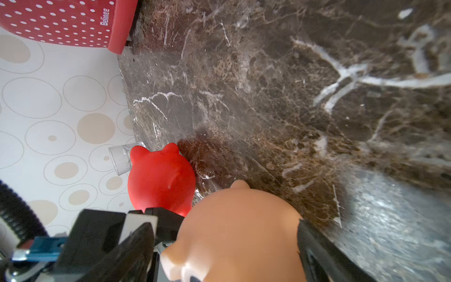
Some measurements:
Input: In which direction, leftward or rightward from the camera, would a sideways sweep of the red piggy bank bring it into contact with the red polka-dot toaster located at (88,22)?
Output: leftward
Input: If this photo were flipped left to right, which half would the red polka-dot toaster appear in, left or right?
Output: right
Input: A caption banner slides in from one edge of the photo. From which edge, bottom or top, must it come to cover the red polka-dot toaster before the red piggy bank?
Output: top
